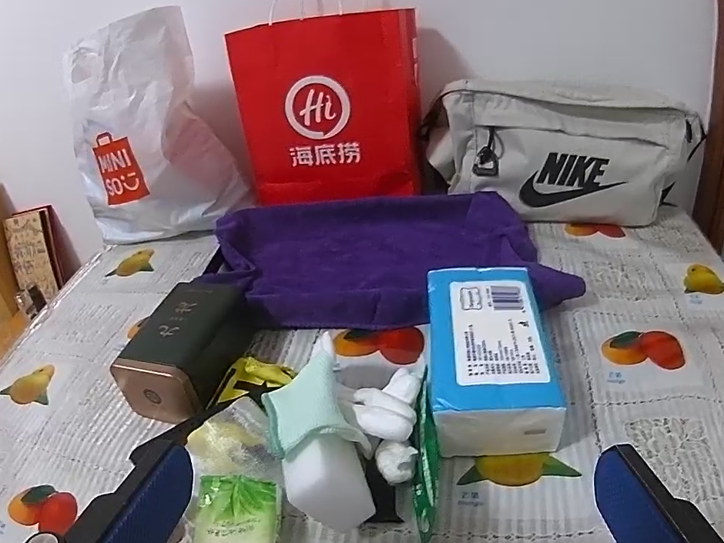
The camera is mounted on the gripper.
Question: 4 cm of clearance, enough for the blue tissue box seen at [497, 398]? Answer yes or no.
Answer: no

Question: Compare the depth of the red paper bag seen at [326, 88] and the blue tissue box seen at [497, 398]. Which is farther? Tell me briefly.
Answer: The red paper bag, it's more distant.

